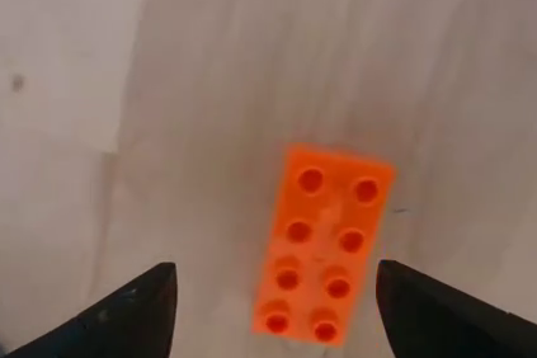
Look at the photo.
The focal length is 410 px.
Question: Planning a pinch grasp: is the orange block narrower than the 60 millimetres finger gap? Format: JSON
Answer: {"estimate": true}

Question: Camera distance of the orange block? Report lengths in millimetres. Format: JSON
Answer: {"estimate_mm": 120}

